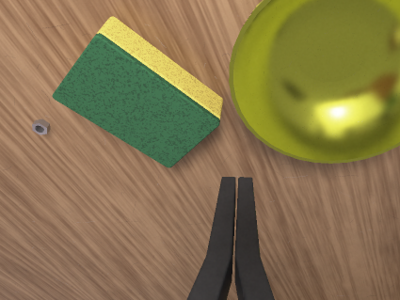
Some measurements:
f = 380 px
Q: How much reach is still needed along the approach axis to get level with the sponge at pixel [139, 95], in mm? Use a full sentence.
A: Projected onto the approach axis, the distance from the fingertips to the sponge at pixel [139, 95] comes to 162 mm.
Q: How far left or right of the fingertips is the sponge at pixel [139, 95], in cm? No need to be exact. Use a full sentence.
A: To be in line with the sponge at pixel [139, 95], the fingertips should slide 8 cm left.
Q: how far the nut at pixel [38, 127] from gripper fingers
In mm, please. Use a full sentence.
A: The distance from the fingertips to the nut at pixel [38, 127] is 305 mm.
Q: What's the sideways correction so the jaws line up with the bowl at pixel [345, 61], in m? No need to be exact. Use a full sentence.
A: I need to move sideways to line up with the bowl at pixel [345, 61], and the move is 0.08 m right.
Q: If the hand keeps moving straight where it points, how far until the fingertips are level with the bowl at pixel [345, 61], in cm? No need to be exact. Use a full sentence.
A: Projected onto the approach axis, the distance from the fingertips to the bowl at pixel [345, 61] comes to 19 cm.
